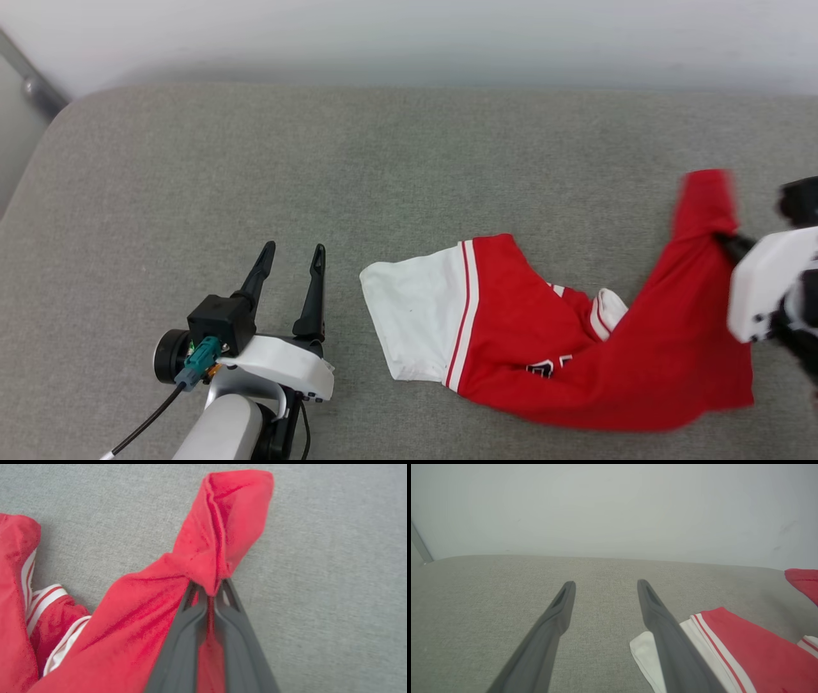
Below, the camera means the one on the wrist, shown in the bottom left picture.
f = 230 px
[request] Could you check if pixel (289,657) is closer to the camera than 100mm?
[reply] no
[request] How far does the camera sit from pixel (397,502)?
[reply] ~240mm
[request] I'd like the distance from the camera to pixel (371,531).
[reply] ~224mm
